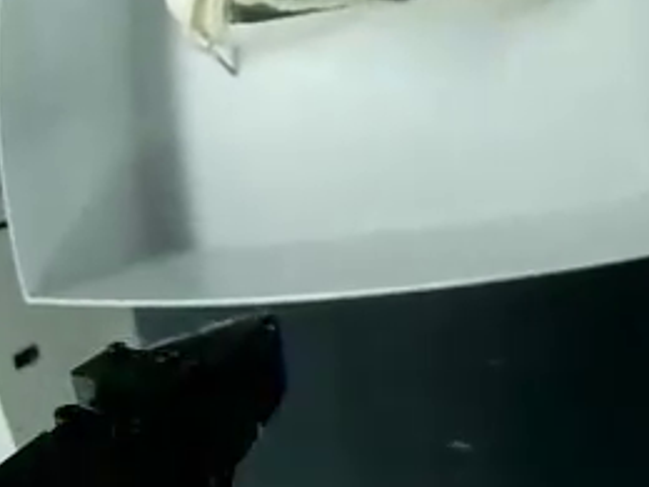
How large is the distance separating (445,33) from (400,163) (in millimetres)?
90

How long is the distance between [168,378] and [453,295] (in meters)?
0.291

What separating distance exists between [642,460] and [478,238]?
0.817ft

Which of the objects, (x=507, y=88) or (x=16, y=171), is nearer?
(x=16, y=171)

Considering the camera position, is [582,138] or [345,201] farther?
[345,201]

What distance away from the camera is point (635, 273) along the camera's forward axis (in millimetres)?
316

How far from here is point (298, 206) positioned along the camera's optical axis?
1.200 ft

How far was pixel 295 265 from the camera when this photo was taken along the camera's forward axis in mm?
289

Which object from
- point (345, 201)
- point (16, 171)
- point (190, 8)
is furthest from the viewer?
point (345, 201)

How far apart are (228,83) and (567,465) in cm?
38.2

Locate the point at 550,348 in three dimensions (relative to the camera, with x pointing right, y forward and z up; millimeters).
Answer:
(153, 342, -78)

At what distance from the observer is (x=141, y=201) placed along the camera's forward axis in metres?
0.394

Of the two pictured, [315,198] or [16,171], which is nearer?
[16,171]

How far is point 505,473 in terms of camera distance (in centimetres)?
37.2

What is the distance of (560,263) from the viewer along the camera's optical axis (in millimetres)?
200

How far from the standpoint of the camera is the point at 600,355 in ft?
1.095

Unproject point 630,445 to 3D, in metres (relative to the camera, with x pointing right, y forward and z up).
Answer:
(0.221, 0.342, -0.170)

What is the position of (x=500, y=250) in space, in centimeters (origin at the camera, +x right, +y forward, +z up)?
(8.3, 24.1, -0.5)

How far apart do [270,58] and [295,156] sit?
0.228ft

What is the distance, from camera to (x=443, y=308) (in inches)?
14.00

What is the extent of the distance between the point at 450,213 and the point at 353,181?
0.223 ft

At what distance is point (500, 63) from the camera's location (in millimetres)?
309

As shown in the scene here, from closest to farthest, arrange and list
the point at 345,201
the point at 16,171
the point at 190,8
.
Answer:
the point at 16,171, the point at 190,8, the point at 345,201
